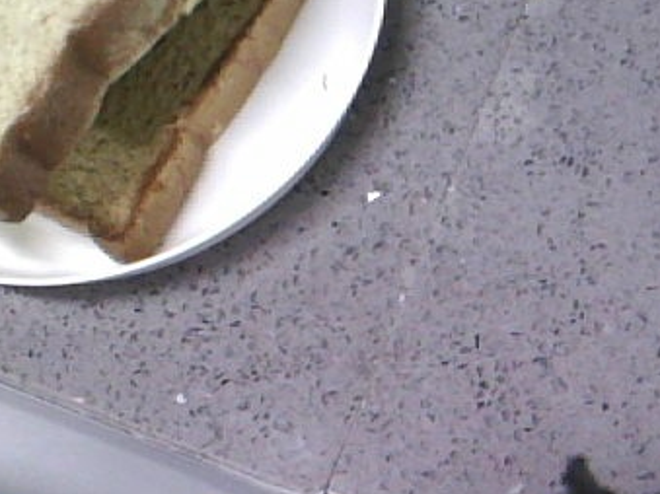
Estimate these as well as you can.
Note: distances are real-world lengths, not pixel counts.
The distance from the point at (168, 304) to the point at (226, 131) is 5.5 cm.
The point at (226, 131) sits 29.2 cm from the camera.
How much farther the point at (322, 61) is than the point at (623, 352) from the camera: 4.7 cm.
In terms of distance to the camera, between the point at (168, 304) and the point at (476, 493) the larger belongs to the point at (168, 304).
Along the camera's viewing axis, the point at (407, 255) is 27.1 cm out.
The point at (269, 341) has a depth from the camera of 27.0 cm.
